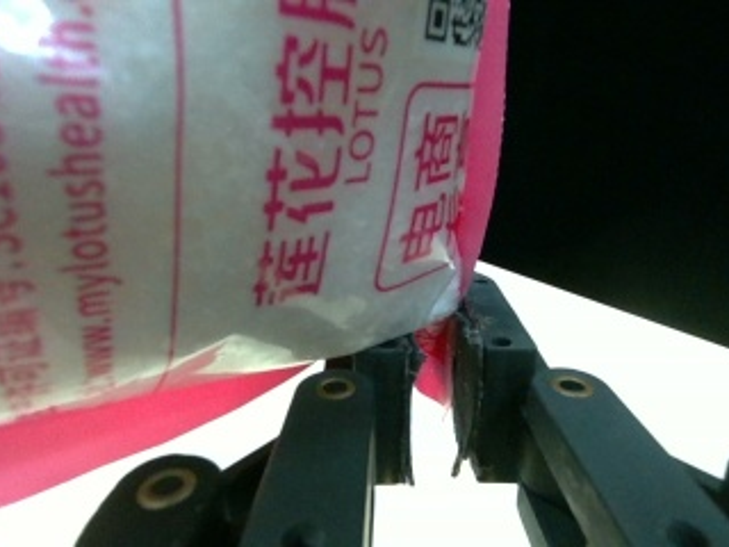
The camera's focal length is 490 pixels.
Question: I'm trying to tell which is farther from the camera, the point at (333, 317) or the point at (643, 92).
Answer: I think the point at (643, 92).

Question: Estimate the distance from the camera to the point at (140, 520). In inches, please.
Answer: It's 2.0 inches away.

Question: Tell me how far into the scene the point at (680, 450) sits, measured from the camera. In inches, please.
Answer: Somewhere near 7.8 inches.

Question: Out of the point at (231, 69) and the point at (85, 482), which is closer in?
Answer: Pretty sure it's the point at (231, 69).

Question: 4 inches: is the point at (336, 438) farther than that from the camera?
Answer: No.

